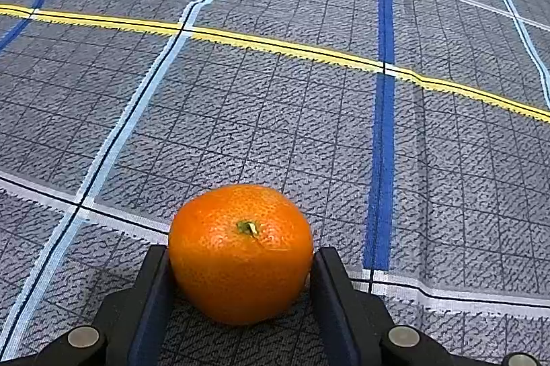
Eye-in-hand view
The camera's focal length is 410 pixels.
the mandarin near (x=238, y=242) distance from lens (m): 0.100
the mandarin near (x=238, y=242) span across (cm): 3.7
